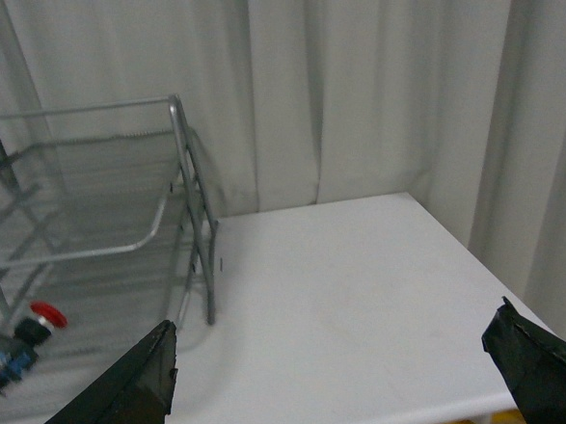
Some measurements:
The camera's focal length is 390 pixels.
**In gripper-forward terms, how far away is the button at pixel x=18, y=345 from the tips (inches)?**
6.6

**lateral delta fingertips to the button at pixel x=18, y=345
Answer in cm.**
left: 24.7

